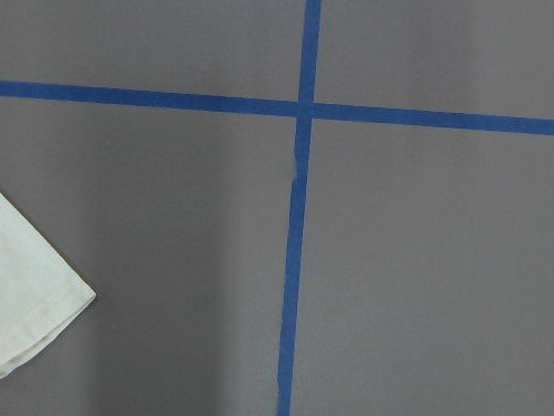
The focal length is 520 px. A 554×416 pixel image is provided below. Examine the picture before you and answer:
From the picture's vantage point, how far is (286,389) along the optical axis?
34.5 cm

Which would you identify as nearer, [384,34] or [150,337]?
[384,34]

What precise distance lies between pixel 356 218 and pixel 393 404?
127 millimetres

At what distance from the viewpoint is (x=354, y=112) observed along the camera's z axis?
0.329 metres

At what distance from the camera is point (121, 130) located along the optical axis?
33.6 centimetres

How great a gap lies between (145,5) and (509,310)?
0.307 m

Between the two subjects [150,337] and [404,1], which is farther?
[150,337]

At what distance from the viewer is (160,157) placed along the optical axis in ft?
1.102

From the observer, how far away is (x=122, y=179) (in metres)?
0.338

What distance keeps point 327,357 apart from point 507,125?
0.627 feet

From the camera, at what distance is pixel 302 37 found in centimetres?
32.6

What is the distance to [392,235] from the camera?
335 millimetres

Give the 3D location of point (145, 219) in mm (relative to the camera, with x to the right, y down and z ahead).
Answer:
(-85, 8, 340)

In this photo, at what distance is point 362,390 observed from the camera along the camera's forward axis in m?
0.344

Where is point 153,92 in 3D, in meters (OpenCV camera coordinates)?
(-0.079, -0.074, 0.333)

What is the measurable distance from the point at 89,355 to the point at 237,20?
0.238m

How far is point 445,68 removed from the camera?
0.324 m

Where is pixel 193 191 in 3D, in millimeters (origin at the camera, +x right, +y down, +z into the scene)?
(-54, -11, 337)

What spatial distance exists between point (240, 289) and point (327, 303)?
58 millimetres

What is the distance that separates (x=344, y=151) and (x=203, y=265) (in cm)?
11.8
